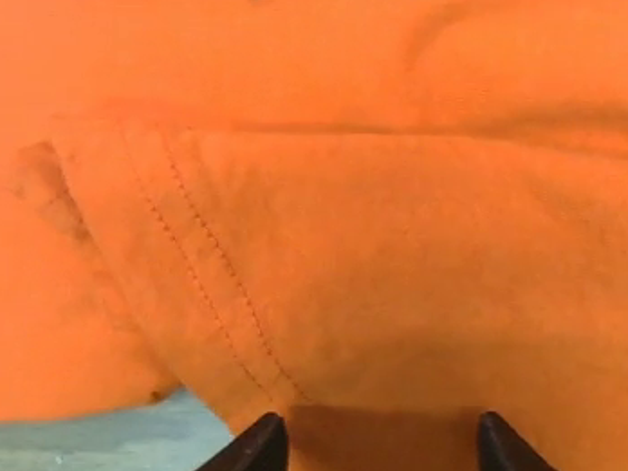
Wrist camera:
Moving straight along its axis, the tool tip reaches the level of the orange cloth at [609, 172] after 0.031 meters.
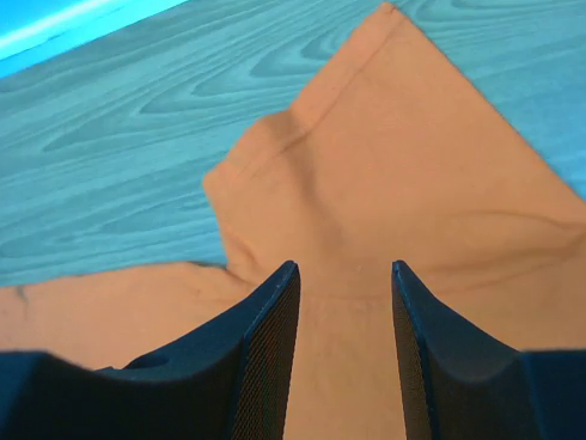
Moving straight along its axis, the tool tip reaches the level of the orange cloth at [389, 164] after 0.101 meters.
